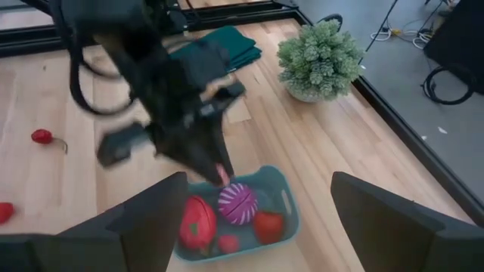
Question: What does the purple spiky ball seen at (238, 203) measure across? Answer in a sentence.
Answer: The real-world width of the purple spiky ball seen at (238, 203) is close to 51mm.

